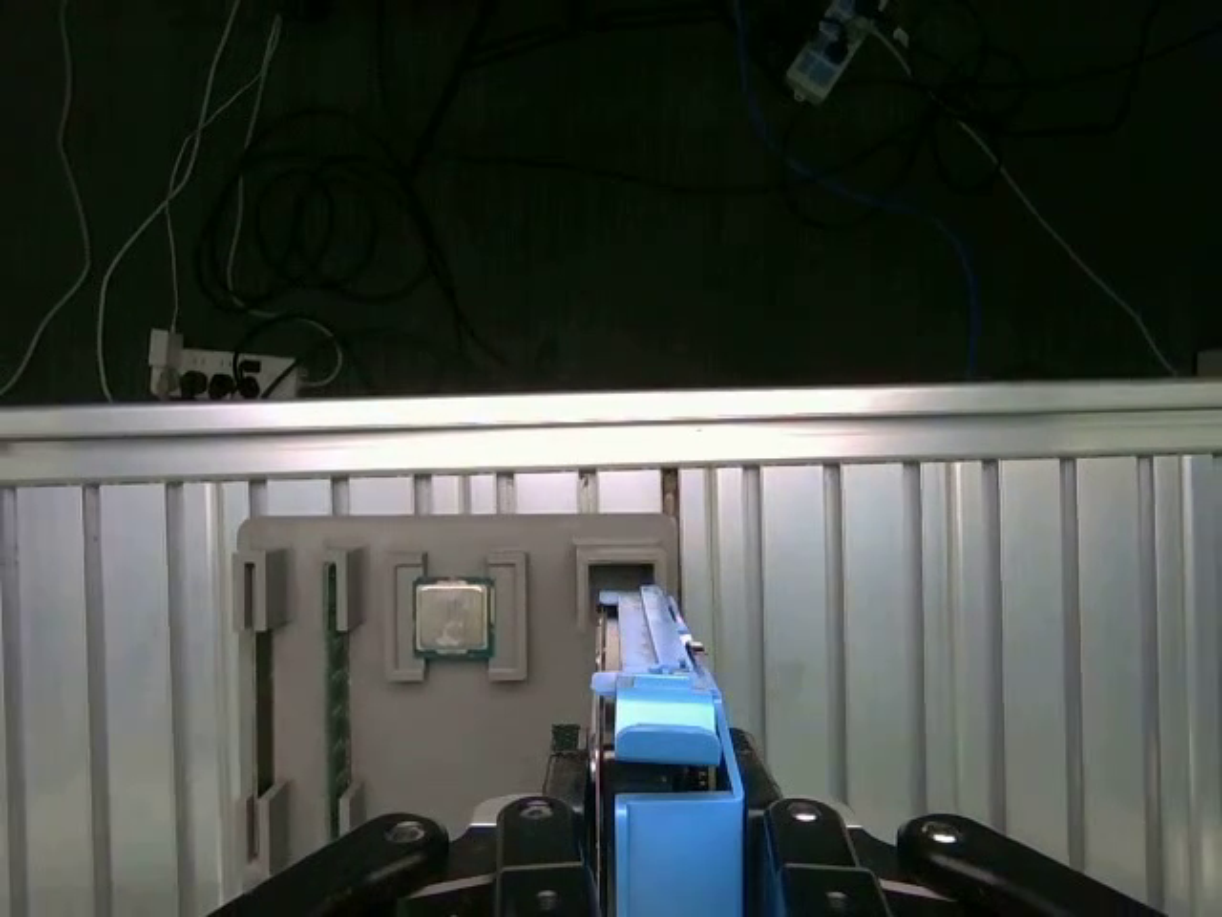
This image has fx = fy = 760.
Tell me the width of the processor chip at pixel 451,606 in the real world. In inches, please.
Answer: Somewhere near 1.4 in.
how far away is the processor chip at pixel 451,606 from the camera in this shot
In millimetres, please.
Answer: 344 mm.
